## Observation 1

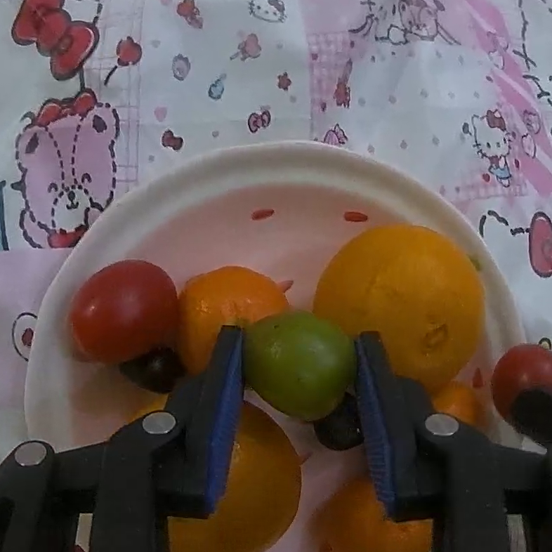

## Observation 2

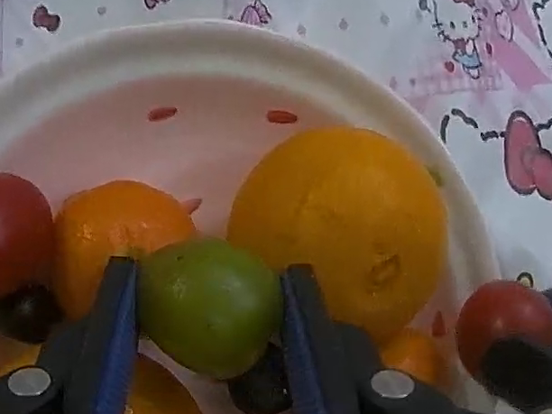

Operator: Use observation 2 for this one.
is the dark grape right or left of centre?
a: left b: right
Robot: a: left
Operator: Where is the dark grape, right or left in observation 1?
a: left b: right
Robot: a: left
